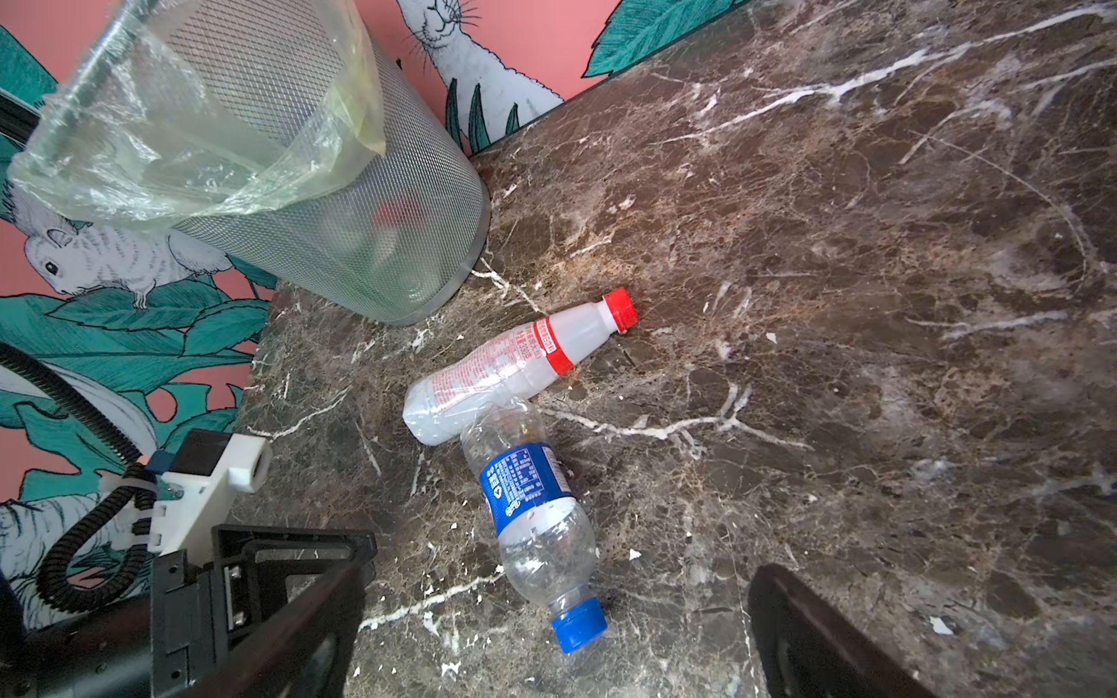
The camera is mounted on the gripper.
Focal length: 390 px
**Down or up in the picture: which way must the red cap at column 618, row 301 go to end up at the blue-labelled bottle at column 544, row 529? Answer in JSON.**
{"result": "down"}

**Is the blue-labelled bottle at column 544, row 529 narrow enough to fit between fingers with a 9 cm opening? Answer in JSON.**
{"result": true}

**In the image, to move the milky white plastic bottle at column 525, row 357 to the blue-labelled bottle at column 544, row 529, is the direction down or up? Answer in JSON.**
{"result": "down"}

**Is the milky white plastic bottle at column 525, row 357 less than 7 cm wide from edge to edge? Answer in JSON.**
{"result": true}

